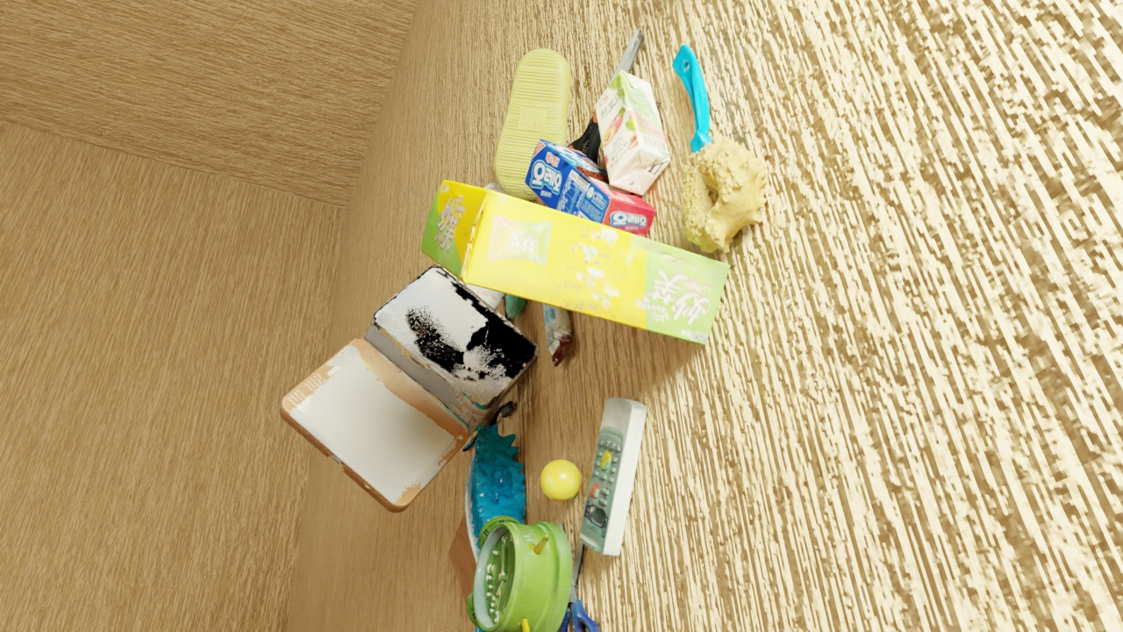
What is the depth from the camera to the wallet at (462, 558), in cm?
101.4
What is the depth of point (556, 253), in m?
0.620
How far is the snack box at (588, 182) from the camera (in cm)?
83.9
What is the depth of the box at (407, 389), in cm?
92.0
